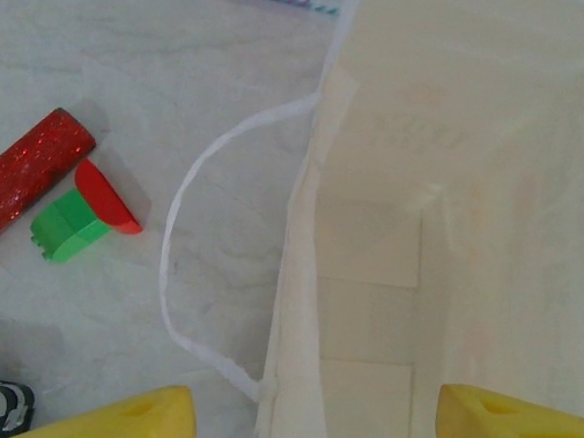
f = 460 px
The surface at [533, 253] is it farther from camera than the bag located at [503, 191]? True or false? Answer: false
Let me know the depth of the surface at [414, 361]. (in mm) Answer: 359 millimeters
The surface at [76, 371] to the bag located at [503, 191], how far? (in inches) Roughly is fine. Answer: 13 inches
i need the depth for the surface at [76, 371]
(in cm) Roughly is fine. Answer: 35 centimeters
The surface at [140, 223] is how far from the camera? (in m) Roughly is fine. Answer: 0.38 meters
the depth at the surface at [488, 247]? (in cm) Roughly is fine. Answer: 28 centimeters
